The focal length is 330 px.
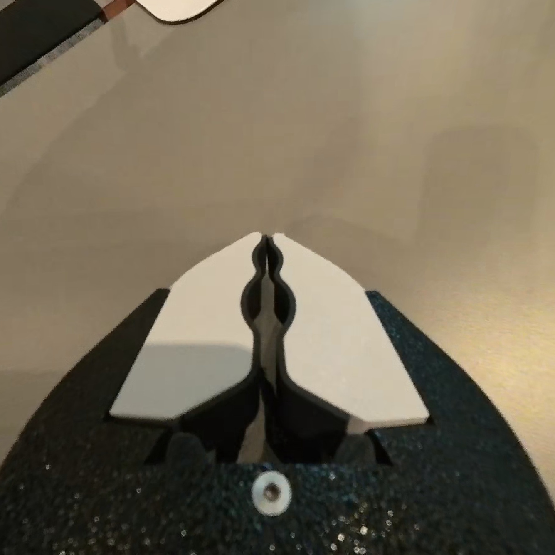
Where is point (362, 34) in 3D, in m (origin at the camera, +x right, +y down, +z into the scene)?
(0.055, -0.161, 0.213)

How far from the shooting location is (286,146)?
7.74 inches

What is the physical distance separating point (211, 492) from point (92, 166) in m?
0.228

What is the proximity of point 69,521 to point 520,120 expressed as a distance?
234 millimetres

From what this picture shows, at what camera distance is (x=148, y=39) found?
9.77 inches

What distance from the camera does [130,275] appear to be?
0.614ft

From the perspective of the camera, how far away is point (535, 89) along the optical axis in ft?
0.592

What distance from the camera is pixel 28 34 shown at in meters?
0.277

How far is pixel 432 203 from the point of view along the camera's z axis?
17.1 cm

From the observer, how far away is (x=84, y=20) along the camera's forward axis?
10.58 inches

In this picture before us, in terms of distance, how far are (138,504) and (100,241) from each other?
18.1 centimetres

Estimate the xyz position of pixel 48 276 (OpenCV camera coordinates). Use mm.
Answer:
(-138, -2, 196)

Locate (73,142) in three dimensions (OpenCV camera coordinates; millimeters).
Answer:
(-145, -97, 227)

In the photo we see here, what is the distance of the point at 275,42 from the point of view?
0.736 feet

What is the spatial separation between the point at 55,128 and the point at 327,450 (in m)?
0.279

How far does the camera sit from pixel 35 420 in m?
0.063
